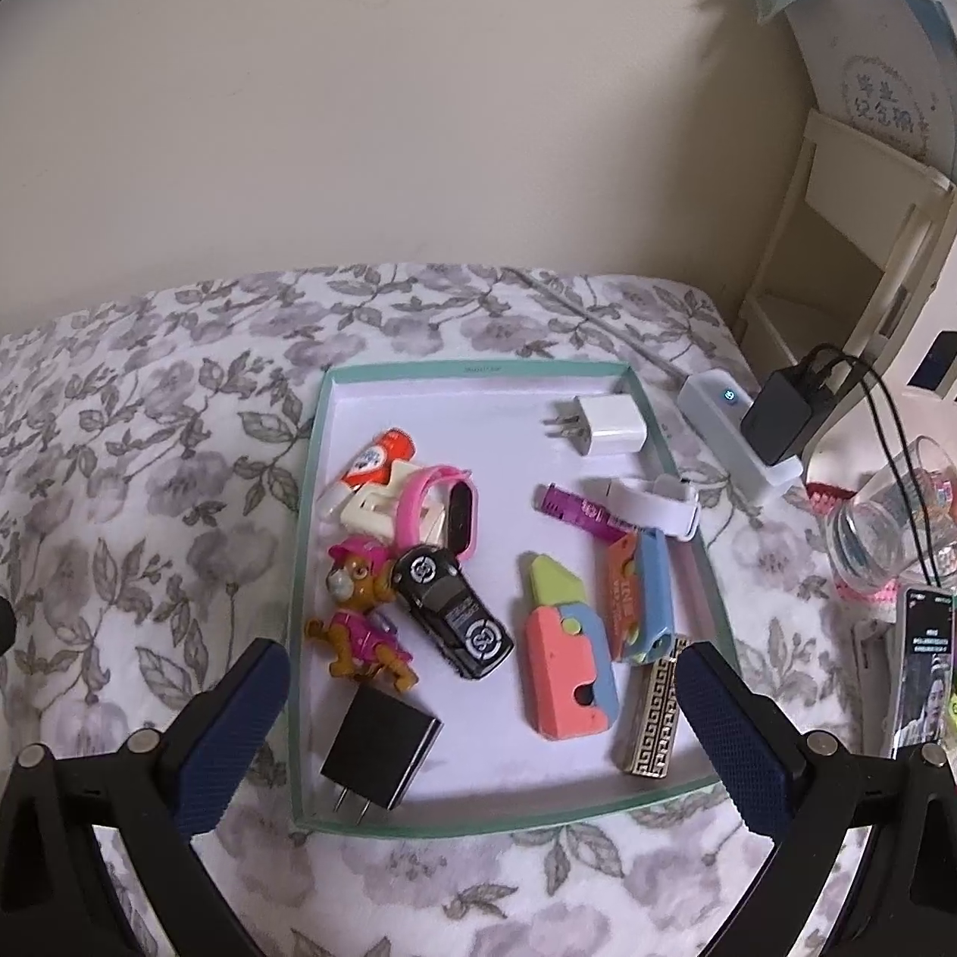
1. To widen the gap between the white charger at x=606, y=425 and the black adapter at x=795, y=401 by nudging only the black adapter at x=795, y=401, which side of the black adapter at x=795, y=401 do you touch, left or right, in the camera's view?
Left.
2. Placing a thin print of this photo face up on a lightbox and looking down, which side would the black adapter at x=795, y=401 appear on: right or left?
Right.
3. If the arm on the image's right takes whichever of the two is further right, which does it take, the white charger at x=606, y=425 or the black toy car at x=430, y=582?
The white charger.
